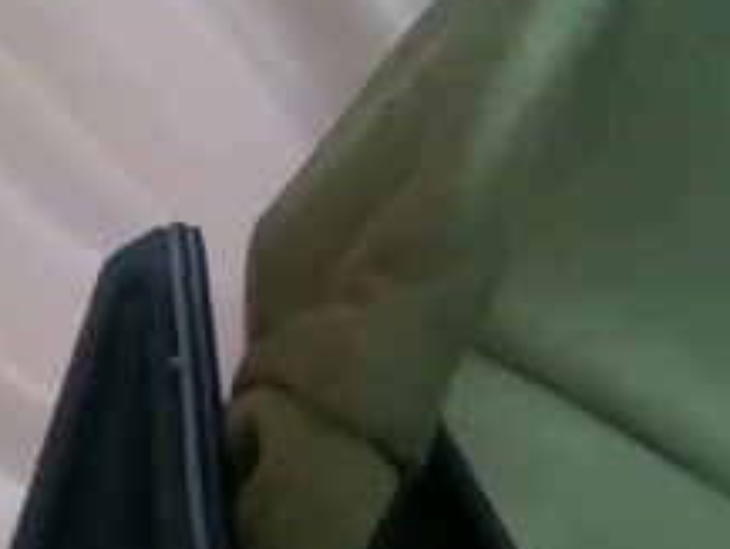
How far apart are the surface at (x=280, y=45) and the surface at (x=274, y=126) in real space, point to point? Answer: Roughly 0.072 meters.
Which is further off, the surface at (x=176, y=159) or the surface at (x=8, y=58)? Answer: The surface at (x=176, y=159).
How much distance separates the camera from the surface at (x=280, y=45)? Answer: Roughly 0.995 meters.
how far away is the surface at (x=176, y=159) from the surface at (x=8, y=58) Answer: Roughly 0.188 meters.
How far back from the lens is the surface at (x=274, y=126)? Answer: Roughly 1.000 meters.
